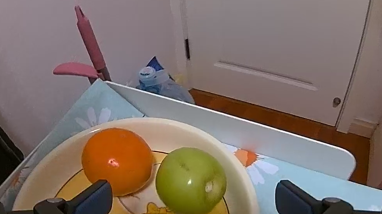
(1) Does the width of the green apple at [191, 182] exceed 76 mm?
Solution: no
